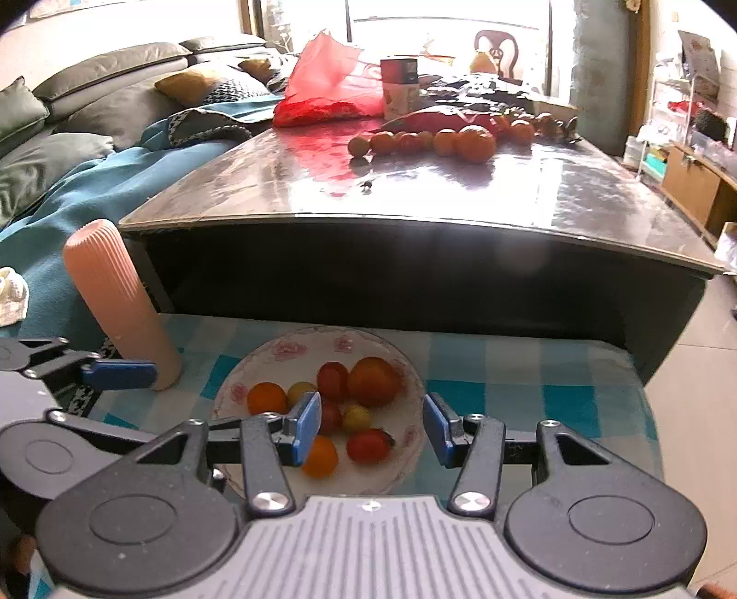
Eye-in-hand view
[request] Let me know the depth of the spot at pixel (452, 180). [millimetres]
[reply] roughly 293mm
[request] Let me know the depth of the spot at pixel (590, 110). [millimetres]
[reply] roughly 1733mm
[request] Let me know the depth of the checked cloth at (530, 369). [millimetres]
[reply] roughly 290mm
